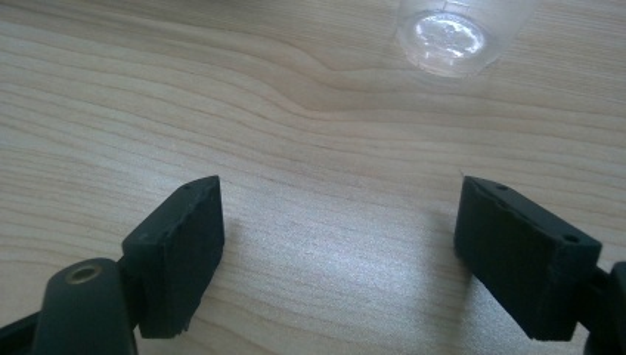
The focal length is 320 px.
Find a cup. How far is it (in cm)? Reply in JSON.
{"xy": [455, 33], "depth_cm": 15.2}
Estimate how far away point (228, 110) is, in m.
0.131
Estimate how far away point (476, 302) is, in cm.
9.5
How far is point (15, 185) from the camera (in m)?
0.114
